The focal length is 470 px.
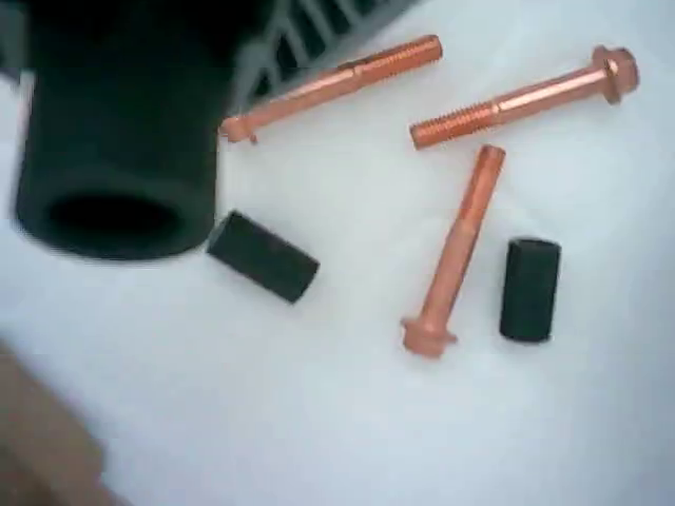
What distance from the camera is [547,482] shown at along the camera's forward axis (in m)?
0.28

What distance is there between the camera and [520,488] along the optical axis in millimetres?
284

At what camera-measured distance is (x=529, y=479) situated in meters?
0.28

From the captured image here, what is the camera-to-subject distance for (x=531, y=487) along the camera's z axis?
284 millimetres
